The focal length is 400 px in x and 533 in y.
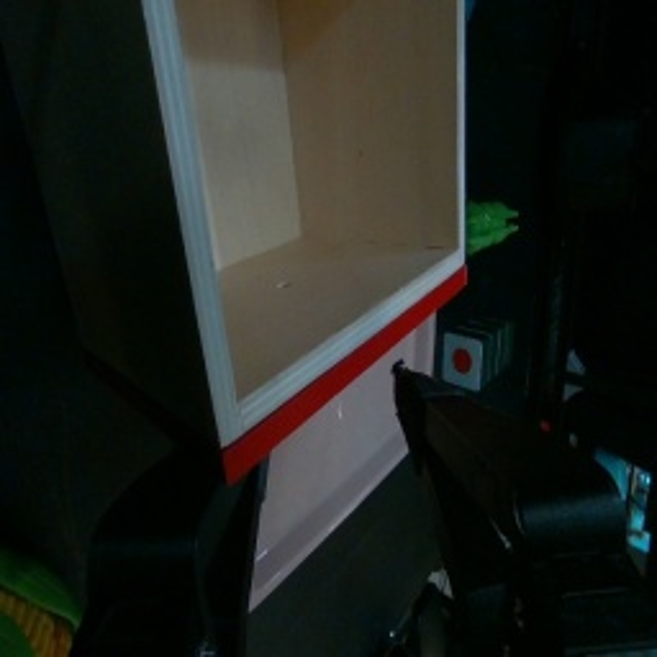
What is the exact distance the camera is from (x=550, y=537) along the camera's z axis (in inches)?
2.80

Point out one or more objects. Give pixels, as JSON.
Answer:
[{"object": "corn", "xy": [32, 606]}]

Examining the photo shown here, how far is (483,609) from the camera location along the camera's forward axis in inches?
3.93

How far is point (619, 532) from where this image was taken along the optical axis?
7.1 cm

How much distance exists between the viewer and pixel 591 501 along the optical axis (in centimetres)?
7.2

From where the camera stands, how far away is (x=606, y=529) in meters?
0.071

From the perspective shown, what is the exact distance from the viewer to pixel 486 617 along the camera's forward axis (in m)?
0.099
